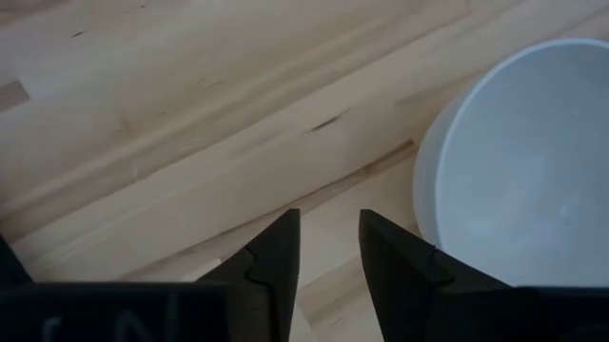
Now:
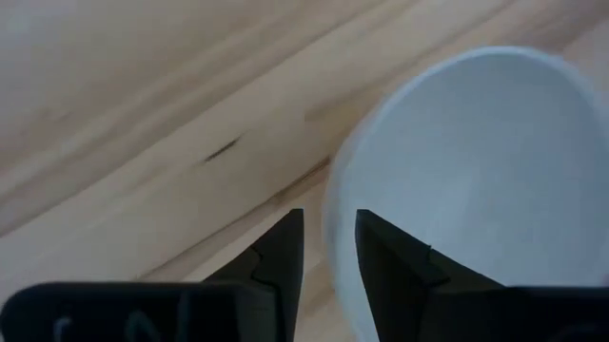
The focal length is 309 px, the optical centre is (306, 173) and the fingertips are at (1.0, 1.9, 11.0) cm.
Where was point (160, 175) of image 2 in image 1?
[274, 138]
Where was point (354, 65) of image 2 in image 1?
[443, 64]
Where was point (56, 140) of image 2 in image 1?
[205, 103]
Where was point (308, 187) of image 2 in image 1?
[397, 161]
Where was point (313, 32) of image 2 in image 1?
[410, 36]
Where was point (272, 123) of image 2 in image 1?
[368, 106]
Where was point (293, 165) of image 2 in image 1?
[382, 143]
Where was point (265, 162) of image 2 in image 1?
[358, 138]
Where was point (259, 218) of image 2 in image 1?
[348, 186]
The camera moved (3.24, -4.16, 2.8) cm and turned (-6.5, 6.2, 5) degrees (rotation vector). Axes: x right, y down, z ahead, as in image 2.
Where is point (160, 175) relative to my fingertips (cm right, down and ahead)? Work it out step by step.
In image 1: (274, 138)
Lens distortion: small
With the camera's turn undone = (274, 138) rotated by (6.5, -6.2, -5) degrees = (234, 105)
Parallax in x = 234 - 160 = 74 px
Pixels from centre = 234 - 306 = -72 px
Depth = (focal length × move right - pixels from centre × move ahead) / parallax = (309 × 3.24 - (-72) × 2.8) / 74 = (1001.16 - (-201.6)) / 74 = 1202.76 / 74 = 16.3 cm
Right of the camera = (x - centre x) × depth / focal length = (160 - 306) × 16.3 / 309 = -7.7 cm
Down from the camera = (y - centre y) × depth / focal length = (175 - 173) × 16.3 / 309 = 0.1 cm
Offset = (right, down, depth) - fingertips = (-7.7, 0.1, 16.3) - (1.0, 1.9, 11.0) = (-8.7, -1.8, 5.3) cm
Between the fingers? no
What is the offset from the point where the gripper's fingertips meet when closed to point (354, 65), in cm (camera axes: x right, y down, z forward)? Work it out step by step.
In image 1: (443, 64)
Lens distortion: small
With the camera's turn undone = (443, 64) rotated by (6.5, -6.2, -5) degrees = (399, 18)
Parallax in y = 18 - 65 = -47 px
Pixels from centre = 18 - 173 = -155 px
Depth = (focal length × move down - pixels from centre × move ahead) / parallax = (309 × (-4.16) - (-155) × 2.8) / (-47) = (-1285.44 - (-434)) / (-47) = -851.44 / (-47) = 18.1 cm
Right of the camera = (x - centre x) × depth / focal length = (354 - 306) × 18.1 / 309 = 2.8 cm
Down from the camera = (y - centre y) × depth / focal length = (65 - 173) × 18.1 / 309 = -6.3 cm
Offset = (right, down, depth) - fingertips = (2.8, -6.3, 18.1) - (1.0, 1.9, 11.0) = (1.8, -8.2, 7.1) cm
Between the fingers? no
